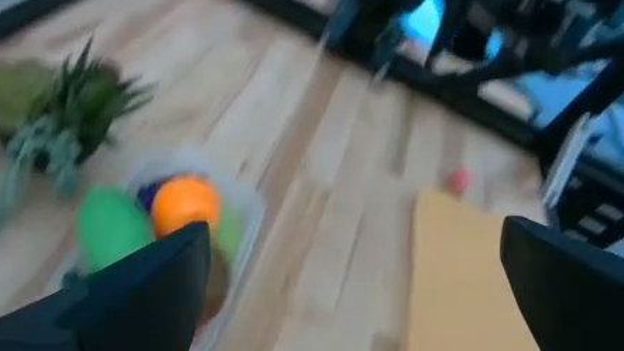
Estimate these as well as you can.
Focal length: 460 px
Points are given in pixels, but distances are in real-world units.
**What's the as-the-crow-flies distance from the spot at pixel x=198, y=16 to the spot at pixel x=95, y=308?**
67.3 cm

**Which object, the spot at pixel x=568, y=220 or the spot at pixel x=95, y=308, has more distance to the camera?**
the spot at pixel x=568, y=220

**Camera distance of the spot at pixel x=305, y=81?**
66.9 cm

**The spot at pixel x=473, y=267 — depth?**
53.9 cm

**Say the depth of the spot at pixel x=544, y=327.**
9.1 cm

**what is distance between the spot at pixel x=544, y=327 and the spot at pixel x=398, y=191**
50.6 cm

